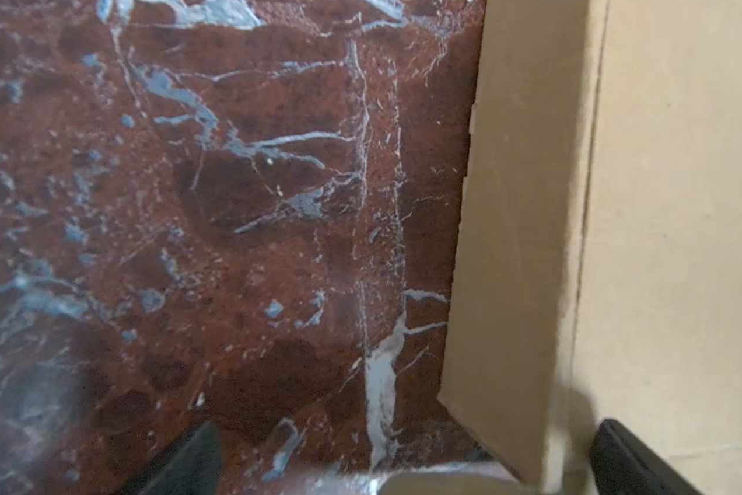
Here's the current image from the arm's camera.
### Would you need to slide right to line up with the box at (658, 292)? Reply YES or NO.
YES

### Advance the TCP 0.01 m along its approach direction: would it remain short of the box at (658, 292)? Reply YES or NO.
YES

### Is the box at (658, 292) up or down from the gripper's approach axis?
up

